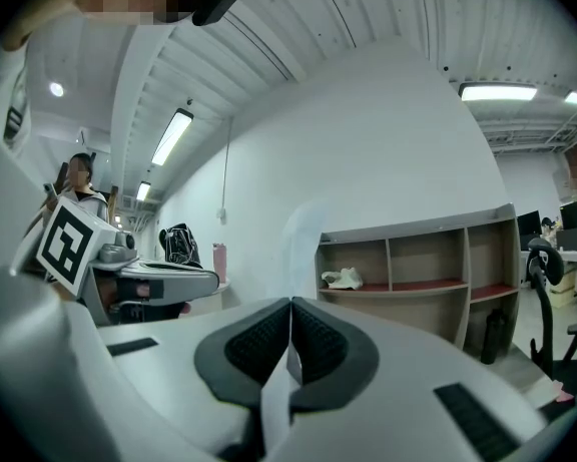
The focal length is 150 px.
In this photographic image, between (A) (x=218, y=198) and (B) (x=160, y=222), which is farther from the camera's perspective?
(B) (x=160, y=222)

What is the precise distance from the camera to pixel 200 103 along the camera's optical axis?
134.6 centimetres

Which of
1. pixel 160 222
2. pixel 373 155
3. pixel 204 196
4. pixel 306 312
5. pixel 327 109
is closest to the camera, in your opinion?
pixel 306 312

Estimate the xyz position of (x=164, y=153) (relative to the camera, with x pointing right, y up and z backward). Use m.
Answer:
(-1.717, 1.040, -1.621)

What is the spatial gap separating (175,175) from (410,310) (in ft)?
13.855

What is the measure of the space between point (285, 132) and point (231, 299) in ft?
4.972

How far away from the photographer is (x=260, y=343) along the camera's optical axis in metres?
0.077

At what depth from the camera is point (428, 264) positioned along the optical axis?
0.515 metres

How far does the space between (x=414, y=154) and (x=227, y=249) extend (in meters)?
1.556

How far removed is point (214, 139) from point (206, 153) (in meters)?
0.240

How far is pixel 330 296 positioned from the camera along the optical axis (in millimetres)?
746

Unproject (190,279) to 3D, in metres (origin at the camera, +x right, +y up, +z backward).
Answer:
(-0.103, -0.051, -0.142)

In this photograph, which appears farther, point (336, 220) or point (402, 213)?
point (336, 220)

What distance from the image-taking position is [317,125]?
0.910m

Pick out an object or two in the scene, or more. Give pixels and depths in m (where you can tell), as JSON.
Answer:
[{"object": "open shelves", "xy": [418, 272], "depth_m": 0.540}, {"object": "paper", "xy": [275, 402]}]

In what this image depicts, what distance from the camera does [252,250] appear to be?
1179mm

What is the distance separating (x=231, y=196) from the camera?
1.408m

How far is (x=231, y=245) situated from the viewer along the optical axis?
4.421 ft
